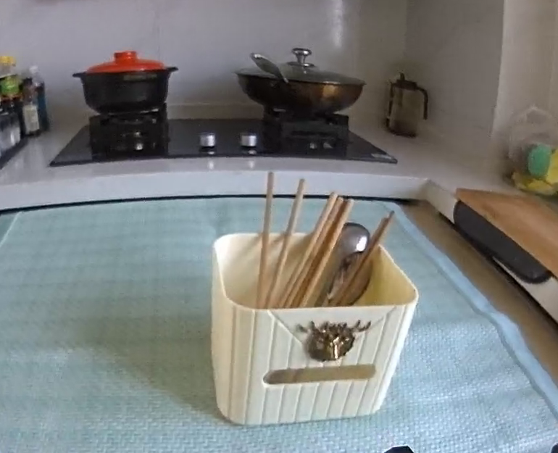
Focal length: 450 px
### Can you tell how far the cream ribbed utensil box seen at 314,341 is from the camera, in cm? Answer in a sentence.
Seen from the camera, the cream ribbed utensil box seen at 314,341 lies at a depth of 32.6 centimetres.

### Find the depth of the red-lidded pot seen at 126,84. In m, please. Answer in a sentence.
Seen from the camera, the red-lidded pot seen at 126,84 lies at a depth of 0.937 metres.

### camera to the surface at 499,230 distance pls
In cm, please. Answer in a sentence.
The z-distance from the camera to the surface at 499,230 is 69.0 centimetres.

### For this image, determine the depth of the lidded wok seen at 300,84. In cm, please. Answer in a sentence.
The range from the camera to the lidded wok seen at 300,84 is 96.3 centimetres.

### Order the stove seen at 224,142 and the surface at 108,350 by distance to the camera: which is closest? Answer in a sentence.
Between the stove seen at 224,142 and the surface at 108,350, the one closer to the camera is the surface at 108,350.

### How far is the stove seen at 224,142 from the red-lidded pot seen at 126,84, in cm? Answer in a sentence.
The stove seen at 224,142 and the red-lidded pot seen at 126,84 are 25.8 centimetres apart.

